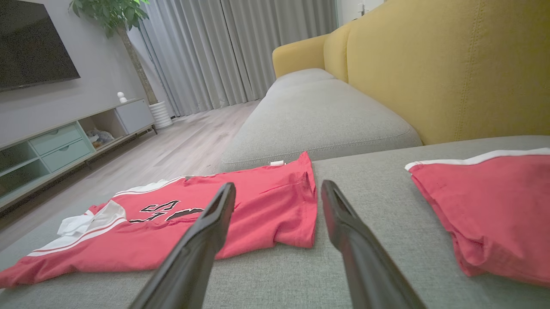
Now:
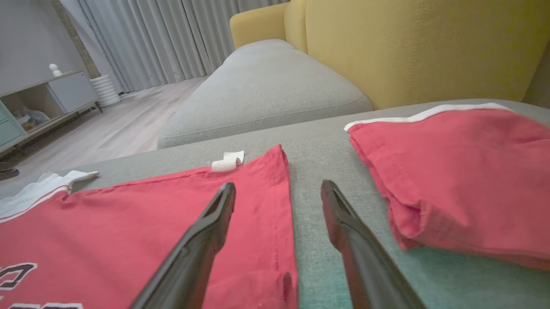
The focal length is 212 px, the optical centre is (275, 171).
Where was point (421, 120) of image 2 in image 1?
[477, 163]
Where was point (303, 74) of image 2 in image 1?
[349, 106]
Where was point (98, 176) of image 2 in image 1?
hidden
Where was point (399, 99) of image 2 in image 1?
[449, 132]
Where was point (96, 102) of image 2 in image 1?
[152, 125]
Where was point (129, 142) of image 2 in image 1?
[181, 161]
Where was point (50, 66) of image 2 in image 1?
[118, 94]
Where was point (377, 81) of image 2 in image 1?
[425, 115]
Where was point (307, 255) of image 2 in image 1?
hidden
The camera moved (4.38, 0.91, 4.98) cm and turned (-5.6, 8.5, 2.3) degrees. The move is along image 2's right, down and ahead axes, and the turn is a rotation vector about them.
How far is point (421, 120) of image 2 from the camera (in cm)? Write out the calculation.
Same point in image 1: (477, 163)
Lens distortion: too large to triangulate
Estimated depth ≈ 19.4 cm
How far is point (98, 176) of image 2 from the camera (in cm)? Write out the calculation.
Same point in image 1: hidden, so can't triangulate
Estimated depth ≈ 29.6 cm
